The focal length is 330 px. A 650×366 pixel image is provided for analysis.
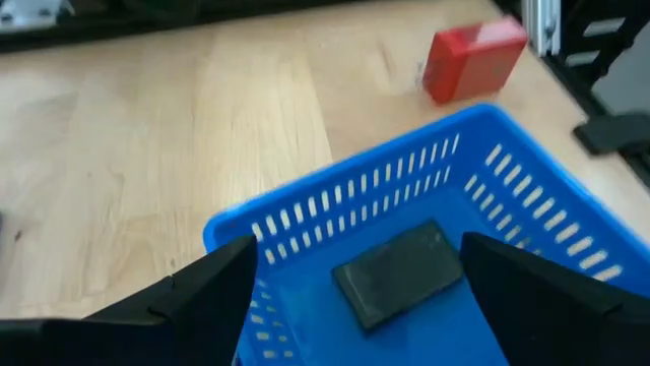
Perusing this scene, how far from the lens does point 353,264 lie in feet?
0.55

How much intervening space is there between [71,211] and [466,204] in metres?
0.25

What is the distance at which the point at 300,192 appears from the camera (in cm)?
14.5

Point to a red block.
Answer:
[472,61]

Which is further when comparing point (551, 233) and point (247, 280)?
point (551, 233)

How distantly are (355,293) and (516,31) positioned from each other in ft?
0.65

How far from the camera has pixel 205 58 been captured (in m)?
0.28

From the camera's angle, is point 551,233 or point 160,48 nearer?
point 551,233

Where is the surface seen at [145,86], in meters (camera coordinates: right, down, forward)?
(-0.148, -0.081, 0.265)

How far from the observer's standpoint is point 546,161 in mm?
148

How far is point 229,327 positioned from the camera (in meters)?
0.08

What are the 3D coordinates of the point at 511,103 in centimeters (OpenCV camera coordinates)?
(13.7, -6.2, 24.4)

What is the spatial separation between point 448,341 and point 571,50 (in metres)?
0.42

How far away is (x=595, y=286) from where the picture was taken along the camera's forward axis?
2.63 inches

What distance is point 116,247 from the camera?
0.633 feet

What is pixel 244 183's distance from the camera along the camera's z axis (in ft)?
0.70

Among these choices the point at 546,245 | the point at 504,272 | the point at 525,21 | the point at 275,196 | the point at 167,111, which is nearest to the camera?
the point at 504,272

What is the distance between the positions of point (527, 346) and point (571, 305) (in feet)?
0.06
